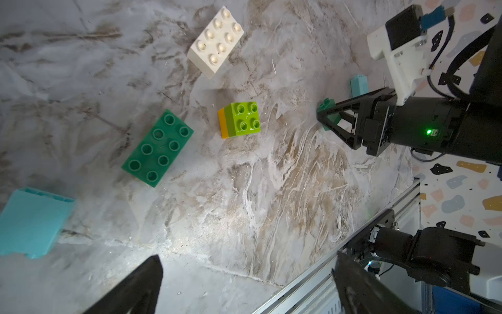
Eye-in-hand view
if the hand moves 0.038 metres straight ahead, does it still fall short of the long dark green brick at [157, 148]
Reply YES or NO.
YES.
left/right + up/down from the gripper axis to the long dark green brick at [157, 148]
Left by 8.3 centimetres, then up by 2.7 centimetres.
